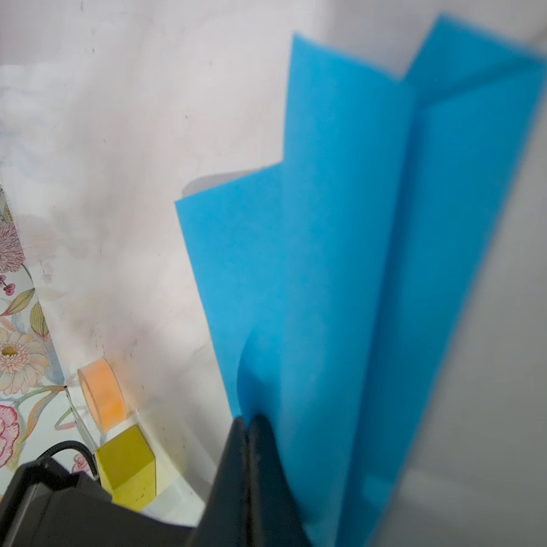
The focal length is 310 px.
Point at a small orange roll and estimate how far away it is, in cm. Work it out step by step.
Position in the image: (100, 388)
Edge pixels: (91, 364), (114, 425)
Size in the image = sqrt((114 - 91)**2 + (425 - 364)**2) = 65 px
Physical size ~ 4.7 cm
Depth = focal length * physical size / size in the image = 310 * 4.7 / 65 = 22.4 cm
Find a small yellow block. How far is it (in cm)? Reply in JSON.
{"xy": [125, 456], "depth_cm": 20.4}
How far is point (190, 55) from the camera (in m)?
0.073
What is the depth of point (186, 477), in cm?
16.7
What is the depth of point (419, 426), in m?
0.056
